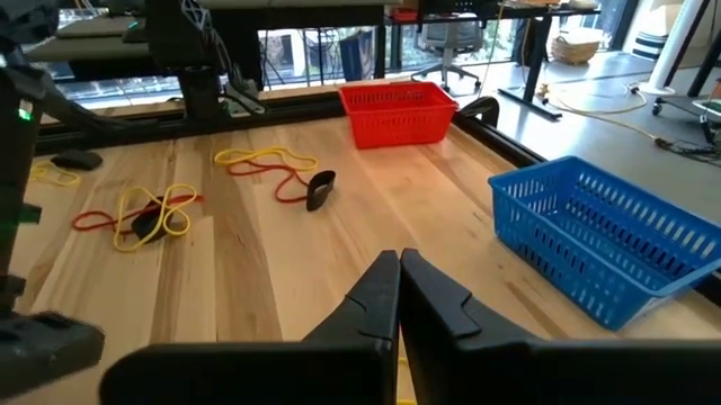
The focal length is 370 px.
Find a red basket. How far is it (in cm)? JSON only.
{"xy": [399, 113], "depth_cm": 47.9}
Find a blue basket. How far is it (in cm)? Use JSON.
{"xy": [622, 249], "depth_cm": 32.5}
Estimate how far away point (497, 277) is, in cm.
30.4
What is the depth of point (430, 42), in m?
3.144
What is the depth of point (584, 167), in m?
0.350
